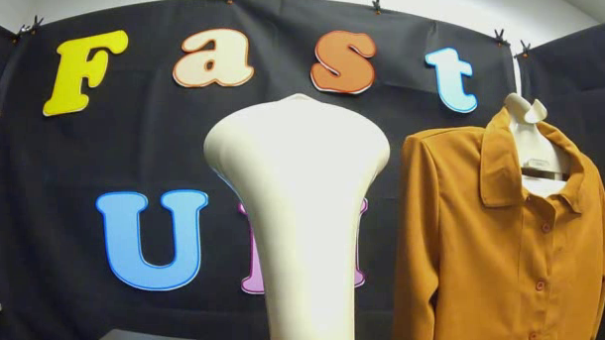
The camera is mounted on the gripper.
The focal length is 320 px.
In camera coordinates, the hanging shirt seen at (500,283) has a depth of 348 mm.
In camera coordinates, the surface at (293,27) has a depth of 945 mm.
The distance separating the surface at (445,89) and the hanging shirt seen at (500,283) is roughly 855 mm.
